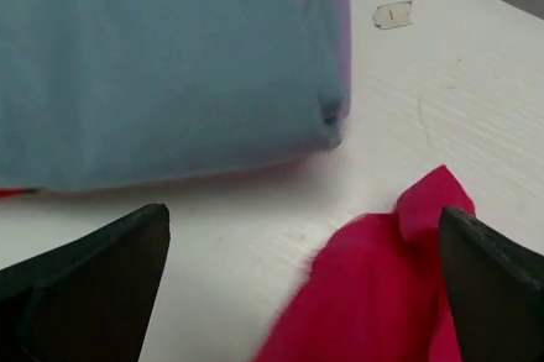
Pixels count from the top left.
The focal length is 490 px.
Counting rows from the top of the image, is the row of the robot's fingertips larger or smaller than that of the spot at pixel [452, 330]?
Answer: The row number is smaller for the robot's fingertips.
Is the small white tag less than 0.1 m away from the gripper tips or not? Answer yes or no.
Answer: no
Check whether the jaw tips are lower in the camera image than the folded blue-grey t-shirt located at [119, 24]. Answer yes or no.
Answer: Yes.
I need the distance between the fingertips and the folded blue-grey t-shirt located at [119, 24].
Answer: Estimated at 0.140 m.
